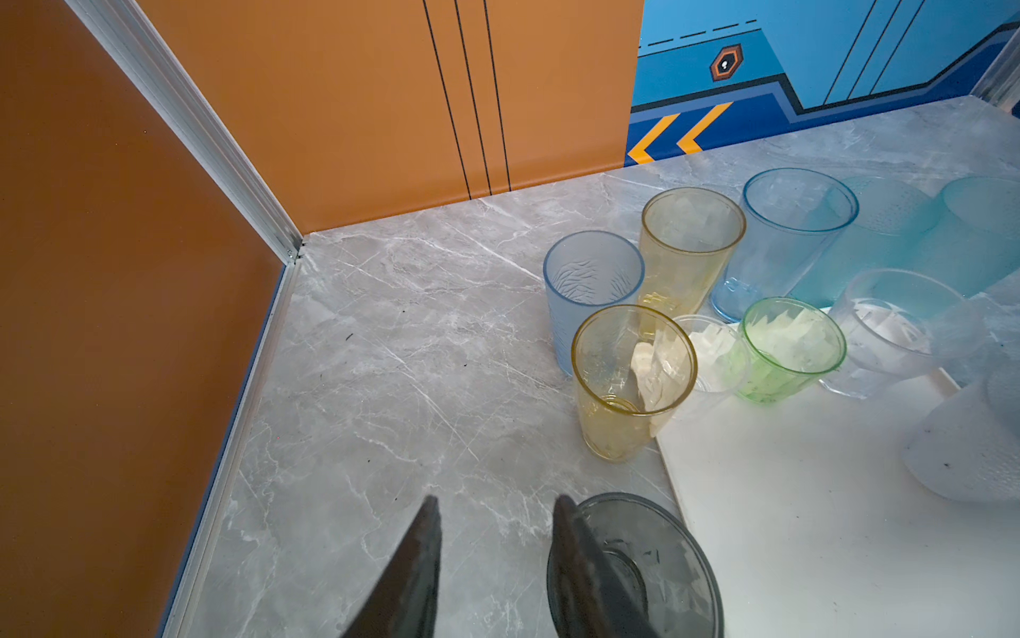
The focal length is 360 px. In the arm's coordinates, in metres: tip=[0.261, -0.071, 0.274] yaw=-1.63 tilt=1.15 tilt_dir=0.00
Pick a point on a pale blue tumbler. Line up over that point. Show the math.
Pale blue tumbler: at (798, 204)
Where the gripper would land: (536, 591)
Gap right in the image ≈ 0.278 m
Gap up in the image ≈ 0.270 m
Image right, in the arm's axes = (cos(yaw), sin(yaw)) = (cos(-1.63), sin(-1.63)) = (-0.059, -0.998)
Image up, in the arm's axes = (-sin(yaw), cos(yaw)) = (0.998, -0.059)
Move = gap right × image right + gap up × image up = 0.278 × (-0.059, -0.998) + 0.270 × (0.998, -0.059) = (0.253, -0.293) m
Goal = tip + move = (0.261, -0.071) + (0.253, -0.293) = (0.514, -0.364) m
Distance to move = √(0.253² + (-0.293)²) = 0.387 m
Lined up before moving (within 0.02 m)? 0.387 ≥ 0.02, so no
